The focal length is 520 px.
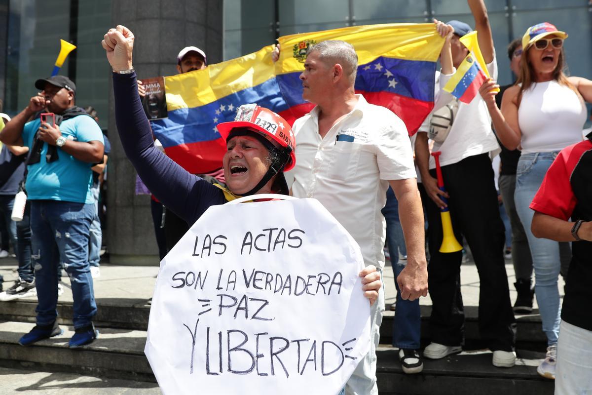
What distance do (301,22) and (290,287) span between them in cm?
938

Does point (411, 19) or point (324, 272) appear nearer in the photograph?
point (324, 272)

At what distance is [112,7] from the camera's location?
767 cm

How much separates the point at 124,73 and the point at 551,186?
1.69 meters

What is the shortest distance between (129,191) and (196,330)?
6142 mm

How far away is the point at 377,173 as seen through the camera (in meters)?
2.24

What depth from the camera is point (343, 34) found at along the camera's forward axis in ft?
11.8

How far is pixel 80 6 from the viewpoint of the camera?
9.96 m

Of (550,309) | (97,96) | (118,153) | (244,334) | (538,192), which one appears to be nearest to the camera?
(244,334)

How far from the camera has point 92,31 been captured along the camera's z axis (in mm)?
9914

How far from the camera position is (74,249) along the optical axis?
373 cm

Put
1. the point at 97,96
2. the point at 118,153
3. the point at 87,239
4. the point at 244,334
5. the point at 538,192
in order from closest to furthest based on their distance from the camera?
the point at 244,334
the point at 538,192
the point at 87,239
the point at 118,153
the point at 97,96

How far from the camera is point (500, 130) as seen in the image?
3.21 meters

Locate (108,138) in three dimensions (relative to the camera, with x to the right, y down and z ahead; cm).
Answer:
(-277, -87, 769)

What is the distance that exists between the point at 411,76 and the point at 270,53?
1156 millimetres

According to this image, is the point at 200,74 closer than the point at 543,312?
No

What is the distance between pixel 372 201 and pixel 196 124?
6.72 ft

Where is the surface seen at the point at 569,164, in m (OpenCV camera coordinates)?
(1.08, -0.13, 2.05)

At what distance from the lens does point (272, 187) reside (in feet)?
6.61

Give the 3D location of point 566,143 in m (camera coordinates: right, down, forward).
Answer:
(1.65, -0.33, 3.17)

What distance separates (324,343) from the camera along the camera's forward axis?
4.83 feet

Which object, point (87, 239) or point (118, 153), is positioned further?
point (118, 153)

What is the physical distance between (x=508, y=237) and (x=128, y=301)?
234 inches
